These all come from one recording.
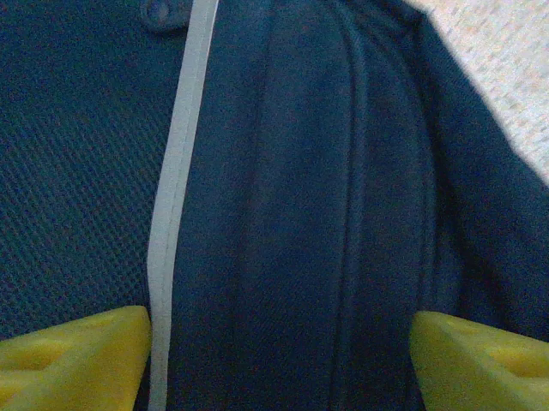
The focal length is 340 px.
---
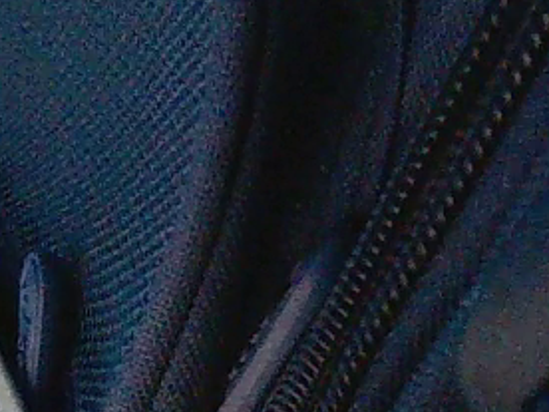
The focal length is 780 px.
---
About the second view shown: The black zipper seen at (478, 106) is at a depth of 2.8 in.
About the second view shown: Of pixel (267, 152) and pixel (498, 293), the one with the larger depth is pixel (267, 152).
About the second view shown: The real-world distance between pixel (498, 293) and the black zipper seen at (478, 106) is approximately 0.7 in.
